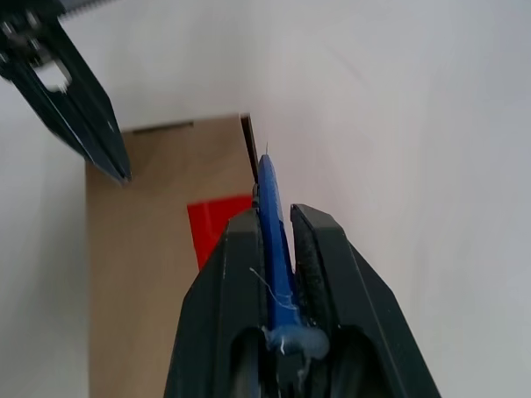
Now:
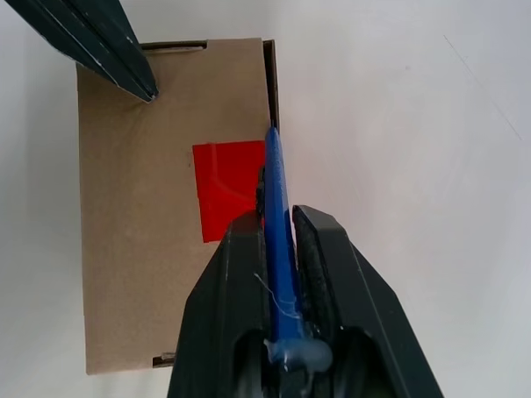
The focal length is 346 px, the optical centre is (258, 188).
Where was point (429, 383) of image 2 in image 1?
on the gripper
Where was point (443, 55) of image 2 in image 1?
[404, 123]
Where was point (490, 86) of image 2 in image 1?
[449, 146]
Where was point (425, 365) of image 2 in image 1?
on the gripper
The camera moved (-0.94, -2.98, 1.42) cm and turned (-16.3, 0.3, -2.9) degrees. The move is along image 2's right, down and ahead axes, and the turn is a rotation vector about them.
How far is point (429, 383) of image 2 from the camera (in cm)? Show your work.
Same point in image 1: it moves with the camera, so can't triangulate
Estimated depth ≈ 5.3 cm
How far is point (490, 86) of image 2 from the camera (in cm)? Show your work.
Same point in image 1: (449, 146)
Lens distortion: small
With the camera's turn undone = (449, 146) rotated by (16.3, -0.3, 2.9) degrees = (466, 51)
Disparity in y = 51 − 86 = -35 px
Pixels from centre = 51 − 188 = -137 px
Depth = (focal length × move down − pixels from centre × move ahead) ÷ disparity = (346 × (-2.98) − (-137) × 1.42) ÷ (-35) = (-1031.08 − (-194.54)) ÷ (-35) = -836.54 ÷ (-35) = 23.9 cm
